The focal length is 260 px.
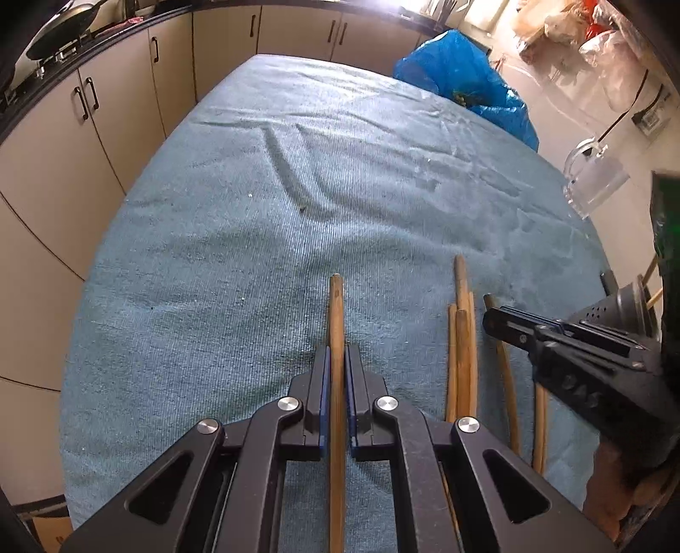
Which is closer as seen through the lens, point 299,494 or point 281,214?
point 299,494

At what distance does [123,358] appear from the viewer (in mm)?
99

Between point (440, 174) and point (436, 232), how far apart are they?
3.09 inches

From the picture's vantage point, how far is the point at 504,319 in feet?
0.45

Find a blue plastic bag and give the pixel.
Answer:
[463,72]

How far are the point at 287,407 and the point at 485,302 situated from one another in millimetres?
157

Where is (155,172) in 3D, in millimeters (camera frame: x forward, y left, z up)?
(149, 138, 85)

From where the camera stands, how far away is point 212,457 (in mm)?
55

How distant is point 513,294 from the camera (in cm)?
18.2

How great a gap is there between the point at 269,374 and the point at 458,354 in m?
0.11

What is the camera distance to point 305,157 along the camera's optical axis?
0.610 feet

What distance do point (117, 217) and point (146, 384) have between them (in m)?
0.12

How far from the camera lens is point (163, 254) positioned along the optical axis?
12.8cm

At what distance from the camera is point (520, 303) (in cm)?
18.0

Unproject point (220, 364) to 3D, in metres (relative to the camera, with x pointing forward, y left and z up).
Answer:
(0.115, 0.057, -0.039)

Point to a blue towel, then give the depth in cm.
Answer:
[298,204], 16.4 cm

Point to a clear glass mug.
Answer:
(593, 179)

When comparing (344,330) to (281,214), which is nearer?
(344,330)

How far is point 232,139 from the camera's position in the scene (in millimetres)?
178
